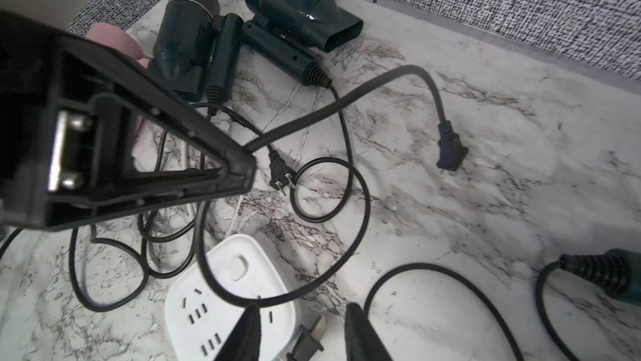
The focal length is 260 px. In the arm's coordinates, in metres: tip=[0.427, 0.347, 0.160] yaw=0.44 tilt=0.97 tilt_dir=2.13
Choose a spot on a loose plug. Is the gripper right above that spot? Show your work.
Loose plug: pixel (304, 346)
Where the gripper would land: (333, 322)
Error right in the picture ≈ -0.021 m
Error up in the picture ≈ -0.016 m
Picture right, in the arm's axes = (cos(yaw), sin(yaw)) = (cos(0.44), sin(0.44)) = (0.905, 0.426)
Picture up, in the arm's axes = (-sin(yaw), cos(yaw)) = (-0.426, 0.905)
Move = error right × picture right + error up × picture up = -0.021 × (0.905, 0.426) + (-0.016) × (-0.426, 0.905) = (-0.012, -0.023) m
Target = tip + move = (0.427, 0.347) + (-0.012, -0.023) = (0.415, 0.324) m
Length of the move = √((-0.012)² + (-0.023)²) = 0.026 m
Lined up (within 0.02 m)? 0.026 ≥ 0.02, so no
